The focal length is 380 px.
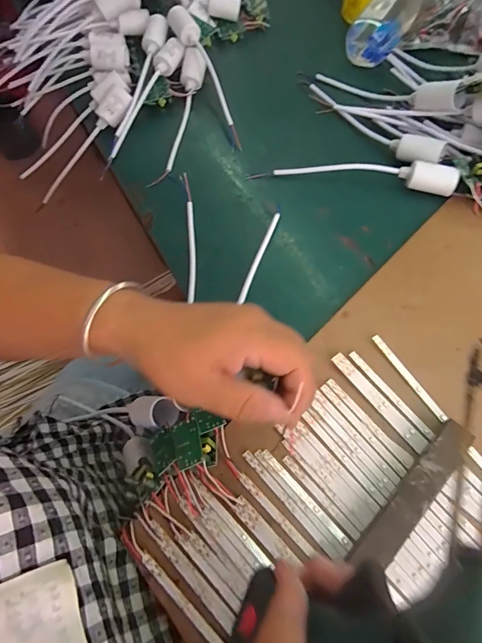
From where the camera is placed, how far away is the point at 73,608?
0.205 meters

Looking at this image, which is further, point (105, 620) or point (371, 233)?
point (371, 233)

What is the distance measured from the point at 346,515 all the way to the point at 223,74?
641mm

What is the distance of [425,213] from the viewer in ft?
1.221

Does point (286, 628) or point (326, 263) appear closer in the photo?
point (286, 628)

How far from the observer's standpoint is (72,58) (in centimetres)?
47.5

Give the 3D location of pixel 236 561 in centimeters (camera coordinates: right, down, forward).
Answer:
(-0.3, 16.0, 27.7)

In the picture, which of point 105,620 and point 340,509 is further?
point 340,509

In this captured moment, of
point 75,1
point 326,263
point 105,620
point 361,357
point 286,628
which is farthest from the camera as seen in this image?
point 75,1

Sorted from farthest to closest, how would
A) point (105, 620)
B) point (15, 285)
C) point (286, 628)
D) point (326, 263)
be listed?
1. point (326, 263)
2. point (15, 285)
3. point (105, 620)
4. point (286, 628)

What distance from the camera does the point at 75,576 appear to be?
0.718 feet

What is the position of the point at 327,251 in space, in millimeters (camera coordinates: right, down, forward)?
(86, -71, 366)

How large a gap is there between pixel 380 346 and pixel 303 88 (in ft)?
1.101

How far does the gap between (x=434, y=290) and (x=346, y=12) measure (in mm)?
433

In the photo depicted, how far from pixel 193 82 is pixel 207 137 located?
0.296 feet

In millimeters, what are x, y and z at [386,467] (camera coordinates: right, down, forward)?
(106, 104, 290)

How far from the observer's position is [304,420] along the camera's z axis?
0.305m

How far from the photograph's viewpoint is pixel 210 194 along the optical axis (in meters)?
0.395

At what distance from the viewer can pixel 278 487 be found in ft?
0.959

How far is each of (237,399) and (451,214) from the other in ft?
0.985

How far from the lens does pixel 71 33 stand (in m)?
0.456

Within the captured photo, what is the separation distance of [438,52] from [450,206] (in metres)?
0.260

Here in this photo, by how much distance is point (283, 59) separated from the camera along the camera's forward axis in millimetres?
578
